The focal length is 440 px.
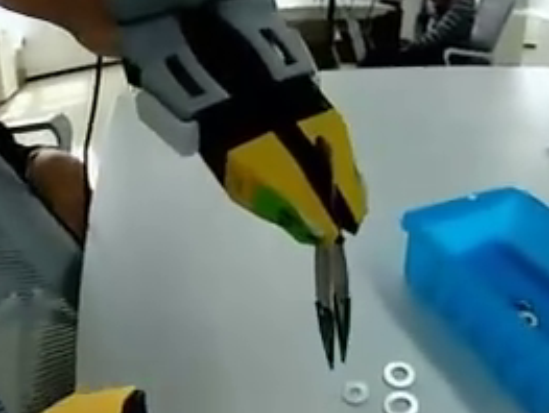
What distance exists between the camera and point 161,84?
0.550 ft

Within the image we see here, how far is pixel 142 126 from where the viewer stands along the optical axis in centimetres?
62.0

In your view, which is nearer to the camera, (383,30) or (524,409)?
(524,409)

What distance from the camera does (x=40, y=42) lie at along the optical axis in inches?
144.93

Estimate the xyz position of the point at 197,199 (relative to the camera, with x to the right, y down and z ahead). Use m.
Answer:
(-0.077, -0.007, 0.435)

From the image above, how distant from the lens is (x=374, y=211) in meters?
0.401

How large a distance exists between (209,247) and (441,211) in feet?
0.616

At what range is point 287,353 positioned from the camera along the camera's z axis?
0.867 ft

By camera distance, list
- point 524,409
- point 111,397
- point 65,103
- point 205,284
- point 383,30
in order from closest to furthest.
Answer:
point 111,397 < point 524,409 < point 205,284 < point 383,30 < point 65,103

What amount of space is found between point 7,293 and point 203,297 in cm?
15.0

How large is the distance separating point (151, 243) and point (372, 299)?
192mm

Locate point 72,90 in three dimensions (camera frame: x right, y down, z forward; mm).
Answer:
(-1764, -951, 3402)

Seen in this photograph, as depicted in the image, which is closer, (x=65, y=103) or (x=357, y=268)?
(x=357, y=268)

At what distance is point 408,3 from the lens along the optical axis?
7.518 feet

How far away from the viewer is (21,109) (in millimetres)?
3141

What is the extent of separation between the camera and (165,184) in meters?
0.463

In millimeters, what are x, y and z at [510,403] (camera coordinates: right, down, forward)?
(131, 117, 211)

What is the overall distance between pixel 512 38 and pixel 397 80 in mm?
3236

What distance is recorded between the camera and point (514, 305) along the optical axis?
277mm

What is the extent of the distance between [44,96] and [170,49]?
384.0 centimetres

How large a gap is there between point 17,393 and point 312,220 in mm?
224

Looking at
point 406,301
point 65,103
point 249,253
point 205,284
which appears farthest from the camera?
point 65,103
